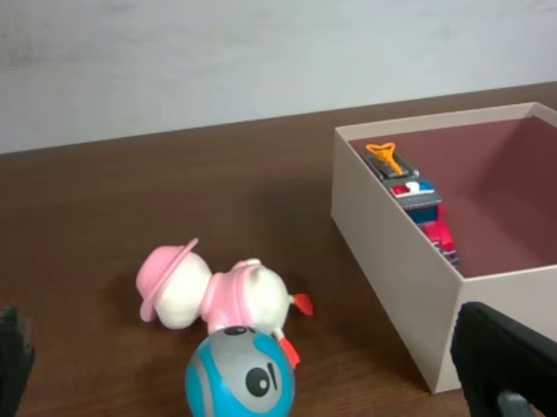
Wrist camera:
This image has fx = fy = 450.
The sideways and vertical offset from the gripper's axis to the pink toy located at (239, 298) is 0.4cm left and 12.6cm down.
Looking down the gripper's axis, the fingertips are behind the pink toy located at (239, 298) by 14.9cm.
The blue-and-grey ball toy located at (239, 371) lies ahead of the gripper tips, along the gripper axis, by 8.3cm.
